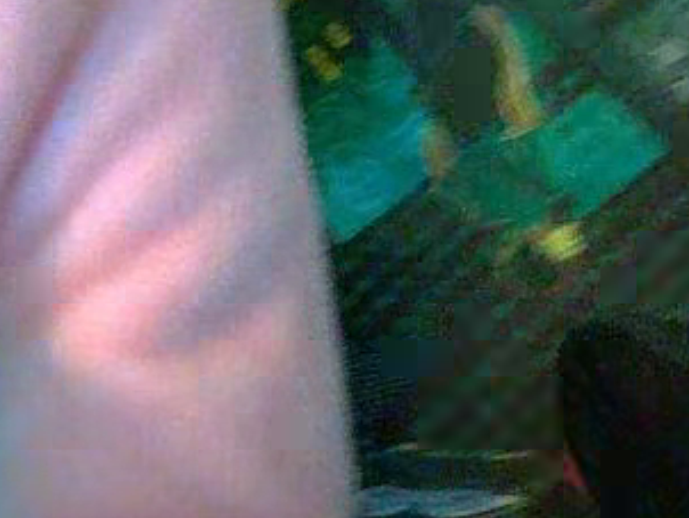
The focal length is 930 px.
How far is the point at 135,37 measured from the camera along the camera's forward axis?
9.9 centimetres

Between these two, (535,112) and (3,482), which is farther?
(535,112)

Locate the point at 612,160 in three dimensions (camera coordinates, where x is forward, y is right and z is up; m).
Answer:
(0.129, 0.035, 0.013)

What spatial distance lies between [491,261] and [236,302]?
0.039 metres

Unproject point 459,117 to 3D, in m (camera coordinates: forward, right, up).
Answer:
(0.137, 0.016, 0.020)

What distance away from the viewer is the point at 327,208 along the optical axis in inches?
5.31

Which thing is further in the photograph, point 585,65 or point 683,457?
point 585,65

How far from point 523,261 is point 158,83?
54mm

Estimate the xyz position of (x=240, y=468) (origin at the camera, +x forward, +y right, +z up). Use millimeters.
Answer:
(102, -12, -23)

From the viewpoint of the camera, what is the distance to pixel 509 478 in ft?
0.379

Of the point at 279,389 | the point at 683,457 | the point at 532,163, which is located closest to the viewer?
the point at 683,457

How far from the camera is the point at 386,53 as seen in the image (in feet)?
0.473

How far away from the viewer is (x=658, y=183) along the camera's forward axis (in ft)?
0.413

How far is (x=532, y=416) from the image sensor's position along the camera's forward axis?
119mm

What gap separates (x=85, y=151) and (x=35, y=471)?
0.035 m

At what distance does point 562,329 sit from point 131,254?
56mm

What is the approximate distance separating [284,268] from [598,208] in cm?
4.3

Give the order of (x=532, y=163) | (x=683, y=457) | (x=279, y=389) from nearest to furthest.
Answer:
1. (x=683, y=457)
2. (x=279, y=389)
3. (x=532, y=163)

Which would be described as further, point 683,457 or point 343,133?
point 343,133

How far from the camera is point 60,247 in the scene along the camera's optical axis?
100 mm

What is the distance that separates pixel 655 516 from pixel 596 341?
0.061 ft

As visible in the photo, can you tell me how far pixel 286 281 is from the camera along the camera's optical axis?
0.112 metres

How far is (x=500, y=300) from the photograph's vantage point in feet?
0.412
